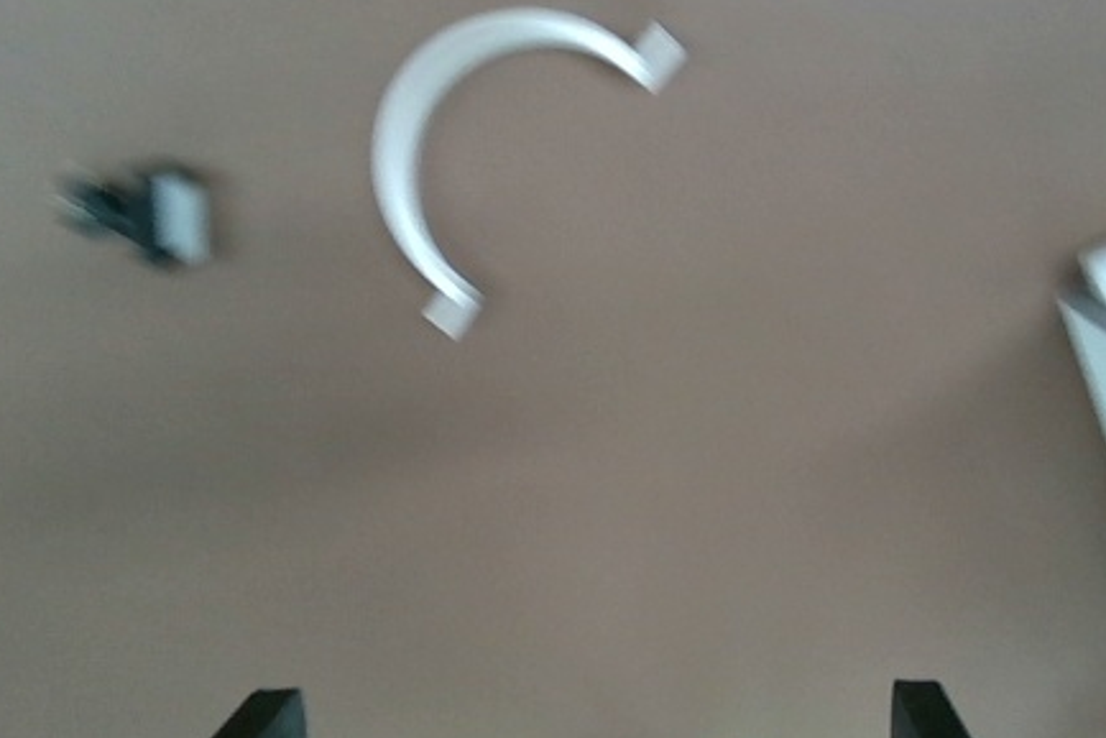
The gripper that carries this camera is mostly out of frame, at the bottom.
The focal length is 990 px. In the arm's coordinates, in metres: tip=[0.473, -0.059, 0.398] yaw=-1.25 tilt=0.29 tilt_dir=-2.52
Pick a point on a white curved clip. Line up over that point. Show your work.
White curved clip: at (491, 37)
Spot straight below the gripper: (580, 183)
Offset right in the image ≈ -0.042 m
Offset up in the image ≈ 0.078 m
Image right, in the arm's axes = (cos(yaw), sin(yaw)) = (cos(-1.25), sin(-1.25)) = (0.315, -0.949)
Image up, in the arm's axes = (-sin(yaw), cos(yaw)) = (0.949, 0.315)
Move = offset right × image right + offset up × image up = -0.042 × (0.315, -0.949) + 0.078 × (0.949, 0.315) = (0.061, 0.064) m
Target = tip + move = (0.473, -0.059) + (0.061, 0.064) = (0.534, 0.005) m
Length of the move = √(0.061² + 0.064²) = 0.088 m
Lined up already (within 0.02 m)? 0.088 ≥ 0.02, so no
